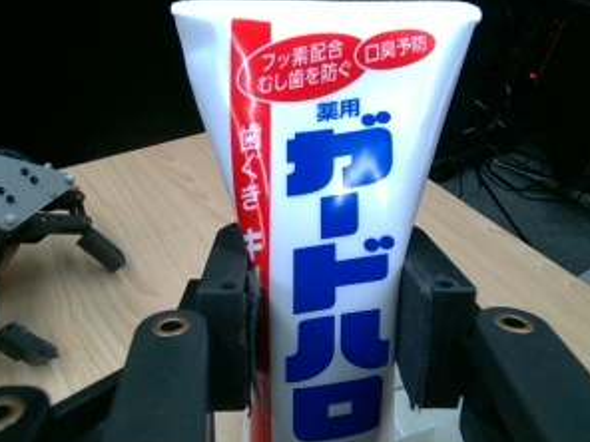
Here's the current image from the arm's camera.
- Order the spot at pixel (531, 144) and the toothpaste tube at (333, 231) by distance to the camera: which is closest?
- the toothpaste tube at (333, 231)
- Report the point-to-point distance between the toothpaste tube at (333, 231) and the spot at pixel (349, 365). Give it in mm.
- 28 millimetres
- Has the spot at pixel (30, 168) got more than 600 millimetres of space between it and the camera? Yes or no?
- no
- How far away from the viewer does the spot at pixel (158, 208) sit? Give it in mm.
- 439 millimetres
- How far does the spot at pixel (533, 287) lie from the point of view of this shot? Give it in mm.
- 406 millimetres
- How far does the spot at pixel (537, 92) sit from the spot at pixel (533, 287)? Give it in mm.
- 1801 millimetres
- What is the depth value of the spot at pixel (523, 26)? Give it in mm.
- 1615 millimetres
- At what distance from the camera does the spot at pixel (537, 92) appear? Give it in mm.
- 1887 millimetres
